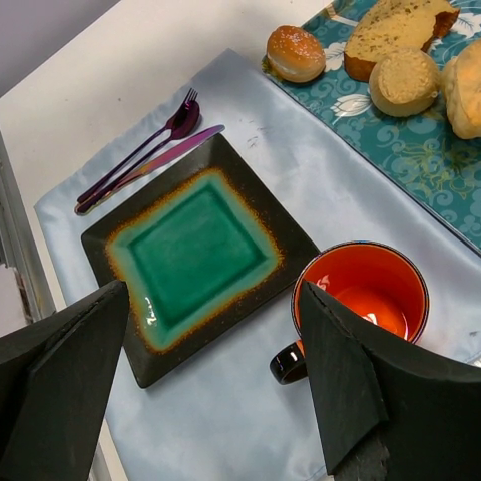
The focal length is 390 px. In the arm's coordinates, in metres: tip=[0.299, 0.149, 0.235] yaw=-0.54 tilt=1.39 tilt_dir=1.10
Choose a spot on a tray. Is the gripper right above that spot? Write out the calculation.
Tray: at (410, 150)
Where the gripper would land: (293, 366)
Error right in the picture ≈ 0.118 m
Error up in the picture ≈ 0.210 m
Picture right, in the arm's axes = (cos(yaw), sin(yaw)) = (cos(-0.54), sin(-0.54)) = (0.858, -0.514)
Picture up, in the arm's axes = (-sin(yaw), cos(yaw)) = (0.514, 0.858)
Move = error right · picture right + error up · picture up = 0.118 · (0.858, -0.514) + 0.210 · (0.514, 0.858) = (0.209, 0.120) m
Target = tip + move = (0.299, 0.149) + (0.209, 0.120) = (0.508, 0.269) m
Distance to move = √(0.209² + 0.120²) = 0.241 m
Lined up (within 0.02 m)? 0.241 ≥ 0.02, so no
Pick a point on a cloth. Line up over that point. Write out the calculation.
Cloth: at (238, 421)
Where the gripper would land: (293, 366)
Error right in the picture ≈ -0.064 m
Error up in the picture ≈ -0.029 m
Picture right, in the arm's axes = (cos(yaw), sin(yaw)) = (cos(-0.54), sin(-0.54)) = (0.858, -0.514)
Picture up, in the arm's axes = (-sin(yaw), cos(yaw)) = (0.514, 0.858)
Move = error right · picture right + error up · picture up = -0.064 · (0.858, -0.514) + (-0.029) · (0.514, 0.858) = (-0.070, 0.008) m
Target = tip + move = (0.299, 0.149) + (-0.070, 0.008) = (0.229, 0.157) m
Distance to move = √((-0.070)² + 0.008²) = 0.070 m
Lined up to begin with (within 0.02 m)? 0.070 ≥ 0.02, so no
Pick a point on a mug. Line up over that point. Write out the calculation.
Mug: at (364, 291)
Where the gripper would land: (293, 366)
Error right in the picture ≈ 0.054 m
Error up in the picture ≈ 0.066 m
Picture right, in the arm's axes = (cos(yaw), sin(yaw)) = (cos(-0.54), sin(-0.54)) = (0.858, -0.514)
Picture up, in the arm's axes = (-sin(yaw), cos(yaw)) = (0.514, 0.858)
Move = error right · picture right + error up · picture up = 0.054 · (0.858, -0.514) + 0.066 · (0.514, 0.858) = (0.080, 0.029) m
Target = tip + move = (0.299, 0.149) + (0.080, 0.029) = (0.379, 0.178) m
Distance to move = √(0.080² + 0.029²) = 0.085 m
Lined up to begin with (within 0.02 m)? 0.085 ≥ 0.02, so no
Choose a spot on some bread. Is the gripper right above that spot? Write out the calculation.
Bread: at (391, 30)
Where the gripper would land: (293, 366)
Error right in the picture ≈ 0.126 m
Error up in the picture ≈ 0.350 m
Picture right, in the arm's axes = (cos(yaw), sin(yaw)) = (cos(-0.54), sin(-0.54)) = (0.858, -0.514)
Picture up, in the arm's axes = (-sin(yaw), cos(yaw)) = (0.514, 0.858)
Move = error right · picture right + error up · picture up = 0.126 · (0.858, -0.514) + 0.350 · (0.514, 0.858) = (0.288, 0.236) m
Target = tip + move = (0.299, 0.149) + (0.288, 0.236) = (0.587, 0.385) m
Distance to move = √(0.288² + 0.236²) = 0.372 m
Lined up (within 0.02 m)? 0.372 ≥ 0.02, so no
